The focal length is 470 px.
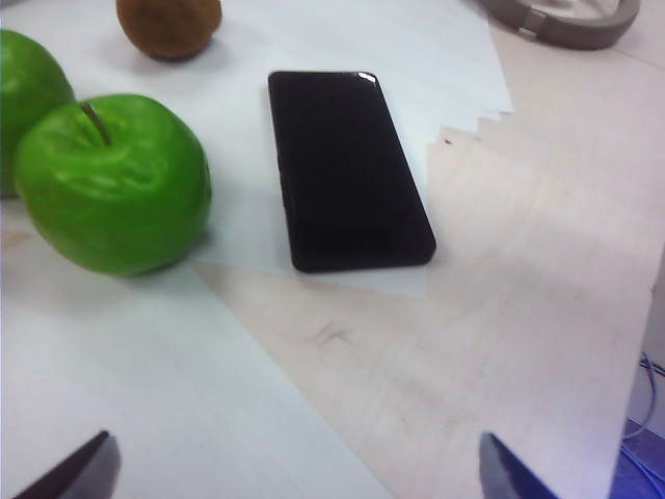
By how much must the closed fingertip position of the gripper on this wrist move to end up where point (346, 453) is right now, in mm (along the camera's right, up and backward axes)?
(11, -47, -103)

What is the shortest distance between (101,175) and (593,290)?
25.5cm

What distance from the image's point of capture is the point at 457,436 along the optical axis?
0.682ft

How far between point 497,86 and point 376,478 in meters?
0.311

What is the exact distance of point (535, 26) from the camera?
1.396 ft

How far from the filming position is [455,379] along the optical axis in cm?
22.4

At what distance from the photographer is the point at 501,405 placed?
21.9 centimetres

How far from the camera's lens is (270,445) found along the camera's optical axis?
7.70 inches

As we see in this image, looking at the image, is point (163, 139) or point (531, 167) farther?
point (531, 167)

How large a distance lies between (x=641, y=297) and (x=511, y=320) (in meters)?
0.084

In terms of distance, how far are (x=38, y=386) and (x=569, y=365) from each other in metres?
0.243

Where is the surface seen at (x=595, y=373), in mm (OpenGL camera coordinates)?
(126, -61, -236)

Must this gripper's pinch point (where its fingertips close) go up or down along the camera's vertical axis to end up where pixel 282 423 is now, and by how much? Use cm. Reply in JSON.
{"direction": "down", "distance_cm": 3.6}

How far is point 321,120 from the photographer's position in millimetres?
309

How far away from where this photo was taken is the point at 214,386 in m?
0.207

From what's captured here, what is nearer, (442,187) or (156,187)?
(156,187)

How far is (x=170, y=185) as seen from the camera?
196 mm

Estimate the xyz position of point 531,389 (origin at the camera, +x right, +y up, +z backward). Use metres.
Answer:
(0.091, -0.066, -0.226)

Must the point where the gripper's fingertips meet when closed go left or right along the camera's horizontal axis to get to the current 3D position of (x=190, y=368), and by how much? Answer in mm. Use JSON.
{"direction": "left", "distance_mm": 58}

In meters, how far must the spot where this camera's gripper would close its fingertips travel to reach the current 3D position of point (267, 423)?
0.114

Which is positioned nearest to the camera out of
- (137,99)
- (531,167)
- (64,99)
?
(137,99)

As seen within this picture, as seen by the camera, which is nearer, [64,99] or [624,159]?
[64,99]

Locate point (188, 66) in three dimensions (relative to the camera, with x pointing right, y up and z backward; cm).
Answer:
(-11.0, 13.3, -34.2)

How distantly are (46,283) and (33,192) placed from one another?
6.0cm

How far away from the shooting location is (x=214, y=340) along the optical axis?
220 millimetres

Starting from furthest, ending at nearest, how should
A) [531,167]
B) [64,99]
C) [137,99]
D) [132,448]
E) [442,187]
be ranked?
1. [531,167]
2. [442,187]
3. [64,99]
4. [137,99]
5. [132,448]

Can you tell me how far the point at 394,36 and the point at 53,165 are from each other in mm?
308
